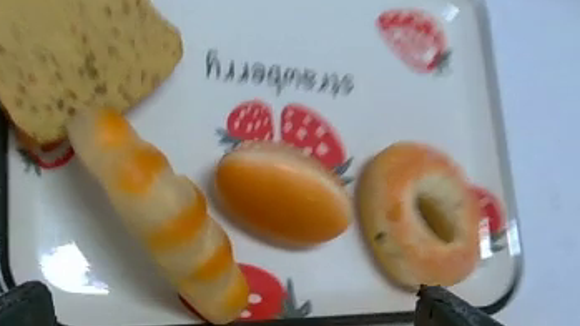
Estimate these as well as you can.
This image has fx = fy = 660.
> Based on the photo, which is farther from the gripper's fingertips: the golden-tan bagel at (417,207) or the brown slice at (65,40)?
The golden-tan bagel
> So, the strawberry tray at (331,45) or the round orange bun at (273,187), which would you say is closer to the gripper's fingertips?
The round orange bun
